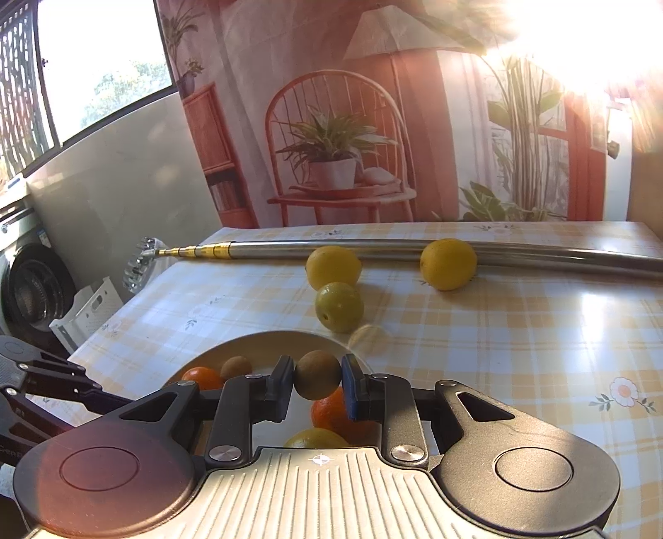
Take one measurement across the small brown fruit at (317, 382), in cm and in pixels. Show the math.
Physical size ≈ 2.2 cm
Endpoints: (317, 350), (317, 400)
Size in pixels = 400 - 350 = 50 px
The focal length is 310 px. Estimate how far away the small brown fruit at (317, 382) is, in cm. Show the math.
Distance = focal length · physical size / size in pixels = 310 · 2.2 / 50 = 13.6 cm
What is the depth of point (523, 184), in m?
0.570
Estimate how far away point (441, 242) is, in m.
0.301
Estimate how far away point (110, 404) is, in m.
0.185
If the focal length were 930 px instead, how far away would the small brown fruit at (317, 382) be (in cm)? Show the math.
Distance = focal length · physical size / size in pixels = 930 · 2.2 / 50 = 40.9 cm
